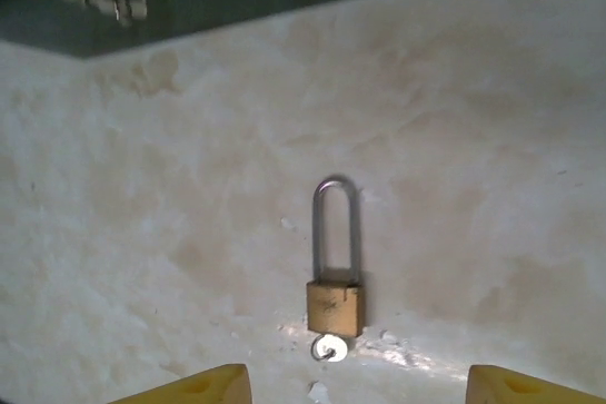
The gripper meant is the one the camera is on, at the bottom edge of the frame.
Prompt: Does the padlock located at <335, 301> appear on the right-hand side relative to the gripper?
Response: Nope.

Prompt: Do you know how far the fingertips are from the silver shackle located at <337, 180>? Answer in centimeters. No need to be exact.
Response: 15cm.

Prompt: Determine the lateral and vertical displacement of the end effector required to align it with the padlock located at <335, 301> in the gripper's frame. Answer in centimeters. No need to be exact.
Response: 1cm to the left and 6cm down.

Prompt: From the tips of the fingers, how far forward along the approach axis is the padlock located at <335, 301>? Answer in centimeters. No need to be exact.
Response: 11cm.

